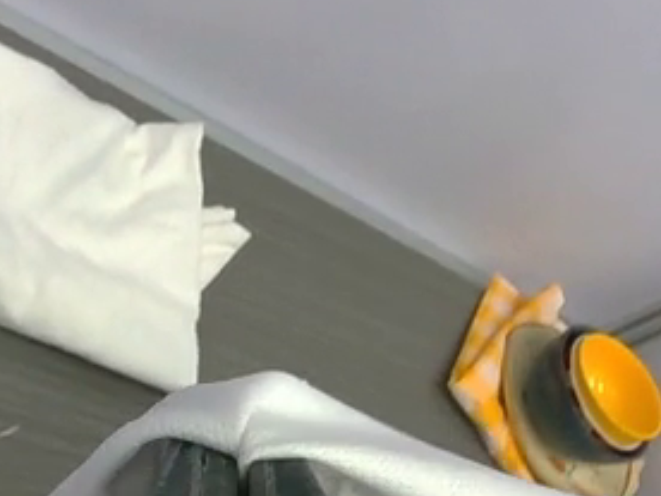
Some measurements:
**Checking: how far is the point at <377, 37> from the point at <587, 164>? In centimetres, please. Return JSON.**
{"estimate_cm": 25.6}

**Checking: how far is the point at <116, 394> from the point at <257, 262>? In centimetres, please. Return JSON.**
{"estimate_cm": 19.9}

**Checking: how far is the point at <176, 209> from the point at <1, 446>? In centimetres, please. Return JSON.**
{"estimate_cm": 22.6}

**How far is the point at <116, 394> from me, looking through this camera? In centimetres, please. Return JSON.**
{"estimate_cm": 63.6}

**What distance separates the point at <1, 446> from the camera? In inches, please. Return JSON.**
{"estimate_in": 22.1}

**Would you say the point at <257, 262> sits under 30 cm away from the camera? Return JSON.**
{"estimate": false}

